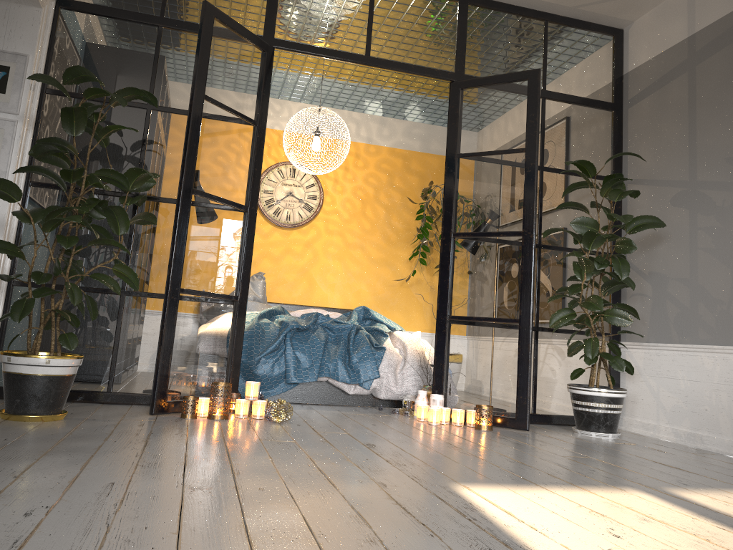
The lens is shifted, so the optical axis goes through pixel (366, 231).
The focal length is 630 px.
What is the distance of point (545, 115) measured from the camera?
464 cm

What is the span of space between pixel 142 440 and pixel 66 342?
0.70 m

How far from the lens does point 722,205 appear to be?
3.77m

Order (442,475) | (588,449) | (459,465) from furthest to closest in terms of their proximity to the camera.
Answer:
(588,449)
(459,465)
(442,475)

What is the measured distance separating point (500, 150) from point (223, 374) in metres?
2.27

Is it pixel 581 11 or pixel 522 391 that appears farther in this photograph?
pixel 581 11

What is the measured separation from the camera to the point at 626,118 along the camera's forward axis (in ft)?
15.6

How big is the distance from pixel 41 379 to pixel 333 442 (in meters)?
1.35

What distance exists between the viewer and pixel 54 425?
9.12 feet

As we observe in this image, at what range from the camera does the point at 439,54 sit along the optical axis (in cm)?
449

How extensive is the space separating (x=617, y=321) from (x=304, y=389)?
2.10m

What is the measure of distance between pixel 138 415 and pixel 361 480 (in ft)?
5.34

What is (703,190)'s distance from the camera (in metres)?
3.94

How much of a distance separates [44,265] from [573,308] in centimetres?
334

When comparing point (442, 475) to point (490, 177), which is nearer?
point (442, 475)

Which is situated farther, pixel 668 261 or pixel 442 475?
pixel 668 261

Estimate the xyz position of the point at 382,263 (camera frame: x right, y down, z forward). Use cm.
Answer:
(18, 34, 694)

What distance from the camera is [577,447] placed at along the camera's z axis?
3.36m

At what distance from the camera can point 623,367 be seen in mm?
3848

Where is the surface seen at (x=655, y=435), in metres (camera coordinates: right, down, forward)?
(1.85, 1.31, 4.05)

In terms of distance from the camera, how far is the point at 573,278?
14.0ft

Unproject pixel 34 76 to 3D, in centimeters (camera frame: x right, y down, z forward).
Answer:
(-162, -76, 310)

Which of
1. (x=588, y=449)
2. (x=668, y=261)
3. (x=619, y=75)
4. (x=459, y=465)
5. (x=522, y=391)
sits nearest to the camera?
(x=459, y=465)
